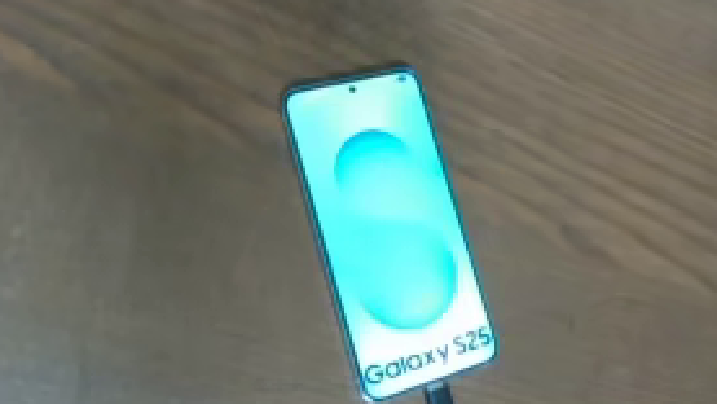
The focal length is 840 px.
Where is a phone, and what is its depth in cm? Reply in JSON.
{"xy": [397, 255], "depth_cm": 38.7}
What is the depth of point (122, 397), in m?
0.34
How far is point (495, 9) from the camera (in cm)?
44.6
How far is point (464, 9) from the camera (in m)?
0.44
